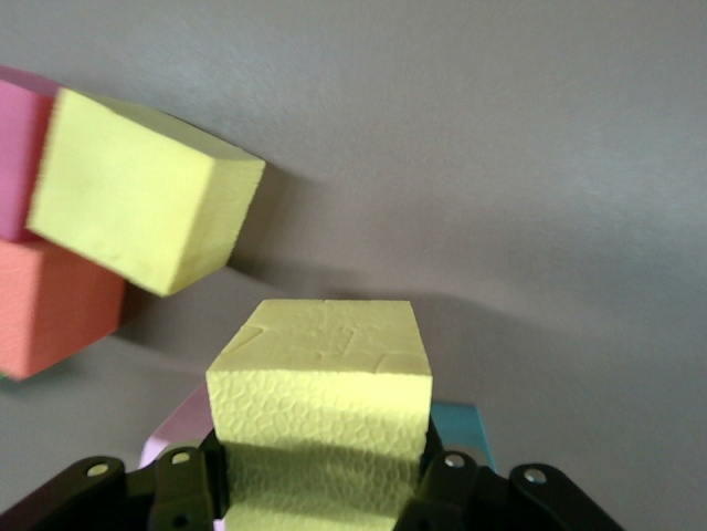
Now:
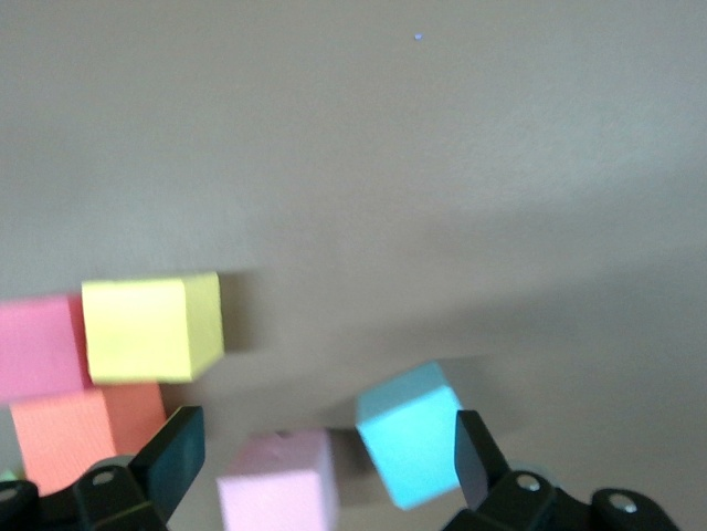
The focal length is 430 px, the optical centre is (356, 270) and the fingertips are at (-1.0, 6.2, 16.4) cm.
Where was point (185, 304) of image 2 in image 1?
[201, 194]
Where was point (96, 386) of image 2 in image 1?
[35, 236]
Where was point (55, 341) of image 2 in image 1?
out of view
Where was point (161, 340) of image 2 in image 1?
[146, 225]
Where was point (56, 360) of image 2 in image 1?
out of view
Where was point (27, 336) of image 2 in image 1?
out of view
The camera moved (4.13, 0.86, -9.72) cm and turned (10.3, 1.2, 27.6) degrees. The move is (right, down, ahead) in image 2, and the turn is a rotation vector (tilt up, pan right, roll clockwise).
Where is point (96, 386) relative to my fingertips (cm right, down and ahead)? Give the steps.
Same point in image 1: (35, 236)
Lens distortion: small
Corrected for the turn = (35, 236) rotated by (-10.3, -1.2, -27.6) degrees = (50, 474)
Shift in y = 474 − 386 = 88 px
Pixels from centre = 474 − 270 = 204 px
Depth = (focal length × move down − pixels from centre × move ahead) ÷ shift = (430 × 0.86 − 204 × (-9.72)) ÷ 88 = (369.8 − (-1982.88)) ÷ 88 = 2352.68 ÷ 88 = 26.7 cm
Right of the camera ≈ -16.4 cm
Down from the camera ≈ 7.3 cm
From the fingertips = (right, down, depth) − fingertips = (-16.4, 7.3, 26.7) − (-1.0, 6.2, 16.4) = (-15.4, 1.1, 10.3) cm
Is that point where the fingertips would close? no
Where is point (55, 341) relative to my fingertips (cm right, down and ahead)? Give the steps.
Same point in image 1: out of view, so can't triangulate
Depth ≈ 25.8 cm
Right of the camera ≈ -18.3 cm
Down from the camera ≈ 4.3 cm
From the fingertips = (right, down, depth) − fingertips = (-18.3, 4.3, 25.8) − (-1.0, 6.2, 16.4) = (-17.3, -1.9, 9.4) cm
Is that point where the fingertips would close? no
